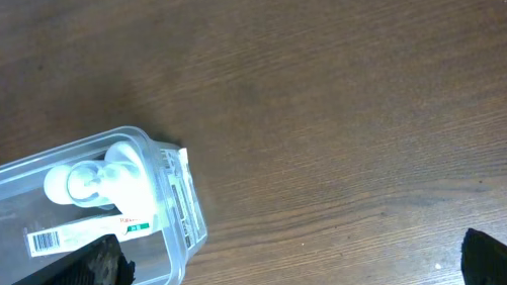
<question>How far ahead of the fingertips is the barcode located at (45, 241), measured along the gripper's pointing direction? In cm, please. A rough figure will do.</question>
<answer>Something like 16 centimetres.</answer>
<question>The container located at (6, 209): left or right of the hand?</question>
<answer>The answer is left.</answer>
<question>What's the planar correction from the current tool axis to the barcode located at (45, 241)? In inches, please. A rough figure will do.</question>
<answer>The sideways and vertical offset from the gripper's axis to the barcode located at (45, 241) is 9 inches to the left and 6 inches down.</answer>
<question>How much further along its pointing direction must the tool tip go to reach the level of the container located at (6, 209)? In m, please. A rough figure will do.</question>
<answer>About 0.23 metres along the axis.</answer>
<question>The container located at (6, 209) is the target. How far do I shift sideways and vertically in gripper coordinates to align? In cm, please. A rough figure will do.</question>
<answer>It's 31 centimetres to the left and 16 centimetres down in the gripper's frame.</answer>
